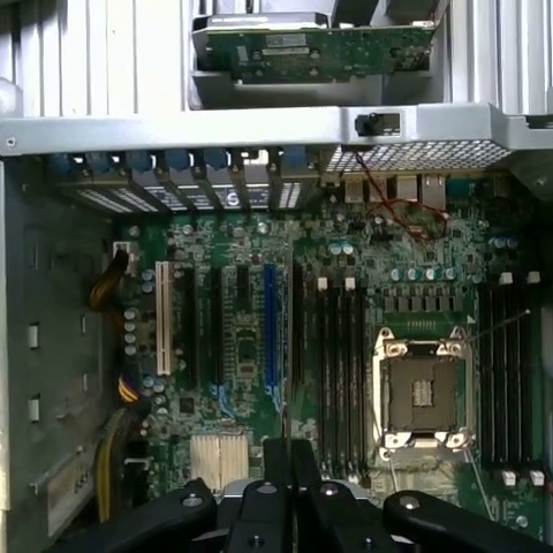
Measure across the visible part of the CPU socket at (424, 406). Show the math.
True size ~ 8.2 cm
Edge pixels: (424, 340), (424, 447)
Apparent size = 447 - 340 = 107 px
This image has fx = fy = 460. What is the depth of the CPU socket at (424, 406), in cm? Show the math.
Depth = focal length * true size / apparent size = 460 * 8.2 / 107 = 35.3 cm
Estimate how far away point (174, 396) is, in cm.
35.7
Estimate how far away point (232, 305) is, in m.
0.357
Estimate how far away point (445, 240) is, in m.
0.352
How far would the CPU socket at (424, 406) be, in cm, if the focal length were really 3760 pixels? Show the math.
Depth = focal length * true size / apparent size = 3760 * 8.2 / 107 = 288.1 cm
